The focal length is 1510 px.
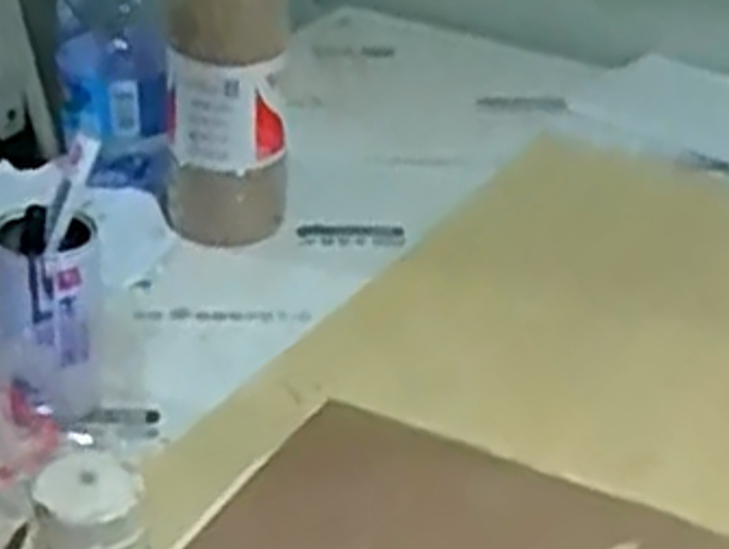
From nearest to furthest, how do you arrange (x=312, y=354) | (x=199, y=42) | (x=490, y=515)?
(x=490, y=515)
(x=312, y=354)
(x=199, y=42)

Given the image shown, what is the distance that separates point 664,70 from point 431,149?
22.4 centimetres

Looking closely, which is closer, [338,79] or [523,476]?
[523,476]

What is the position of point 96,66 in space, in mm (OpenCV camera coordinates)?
(-204, -159, 1136)

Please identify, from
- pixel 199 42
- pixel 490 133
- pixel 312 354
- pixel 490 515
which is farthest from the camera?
pixel 490 133

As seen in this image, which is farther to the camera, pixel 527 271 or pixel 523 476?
pixel 527 271

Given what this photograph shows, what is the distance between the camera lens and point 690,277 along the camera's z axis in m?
1.04

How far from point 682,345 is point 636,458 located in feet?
0.40

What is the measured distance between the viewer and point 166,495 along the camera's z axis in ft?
2.66

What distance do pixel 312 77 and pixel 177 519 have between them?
69.9cm

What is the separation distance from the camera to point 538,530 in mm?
837

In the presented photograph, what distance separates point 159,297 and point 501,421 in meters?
0.27

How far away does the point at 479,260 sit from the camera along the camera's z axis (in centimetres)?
101.7

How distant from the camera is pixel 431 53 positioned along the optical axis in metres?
1.44

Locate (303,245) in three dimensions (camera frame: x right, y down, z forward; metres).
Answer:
(-0.045, -0.022, 1.117)

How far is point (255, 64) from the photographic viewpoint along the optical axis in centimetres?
103.6

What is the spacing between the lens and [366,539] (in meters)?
0.82

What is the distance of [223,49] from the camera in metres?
1.04

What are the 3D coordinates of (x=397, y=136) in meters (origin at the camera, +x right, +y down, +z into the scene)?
(0.029, -0.124, 1.356)

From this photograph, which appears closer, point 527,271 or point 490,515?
point 490,515

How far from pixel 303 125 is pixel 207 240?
26.1cm

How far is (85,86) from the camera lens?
1139mm

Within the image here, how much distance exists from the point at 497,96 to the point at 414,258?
1.353 feet
